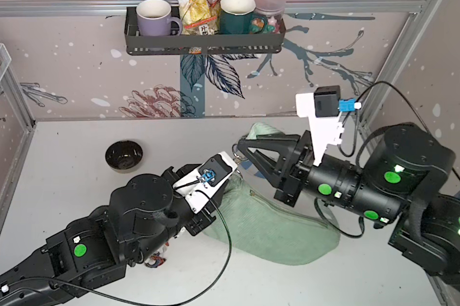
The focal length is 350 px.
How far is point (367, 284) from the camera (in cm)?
87.0
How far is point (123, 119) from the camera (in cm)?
126.5
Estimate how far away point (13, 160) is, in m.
1.189
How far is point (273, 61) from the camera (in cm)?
114.9
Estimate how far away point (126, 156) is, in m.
1.085
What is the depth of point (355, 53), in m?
1.118
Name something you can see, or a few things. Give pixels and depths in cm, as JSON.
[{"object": "purple mug", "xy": [154, 18], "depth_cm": 81.6}, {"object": "black bowl", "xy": [119, 153], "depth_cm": 107.6}, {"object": "glass candy jar", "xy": [270, 3], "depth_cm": 85.9}, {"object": "green mug", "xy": [238, 15], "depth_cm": 80.9}]
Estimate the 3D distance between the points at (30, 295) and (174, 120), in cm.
92.9
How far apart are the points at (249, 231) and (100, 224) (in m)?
0.296
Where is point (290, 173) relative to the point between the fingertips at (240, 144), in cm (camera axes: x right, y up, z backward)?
5.8, -3.8, 4.1
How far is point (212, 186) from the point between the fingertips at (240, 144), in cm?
8.2
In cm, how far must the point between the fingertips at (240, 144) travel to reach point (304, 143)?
8.6
